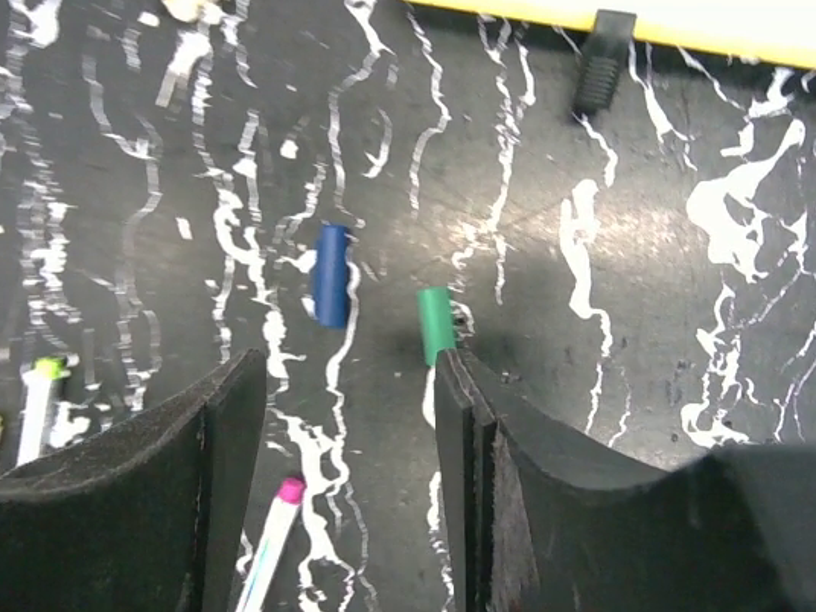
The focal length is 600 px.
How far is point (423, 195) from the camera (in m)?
0.242
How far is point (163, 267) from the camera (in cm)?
26.9
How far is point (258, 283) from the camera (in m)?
0.259
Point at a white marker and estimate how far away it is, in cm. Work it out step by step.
Pixel: (43, 378)
Opposite edges: (17, 460), (51, 357)
Span in the image = sqrt((51 - 17)^2 + (460 - 357)^2) = 108 px
Physical span ≈ 5.2 cm
Distance from the camera = focal length * physical span / span in the image = 600 * 5.2 / 108 = 28.9 cm
